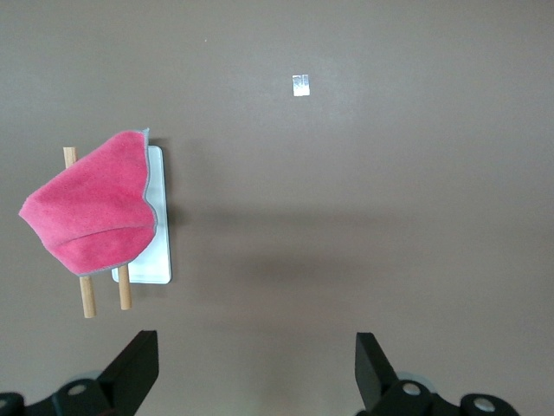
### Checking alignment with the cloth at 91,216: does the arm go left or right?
I'm going with left.

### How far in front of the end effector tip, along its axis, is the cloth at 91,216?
0.27m forward.

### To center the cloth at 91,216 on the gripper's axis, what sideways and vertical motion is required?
It's 0.23m left and 0.03m up in the gripper's frame.

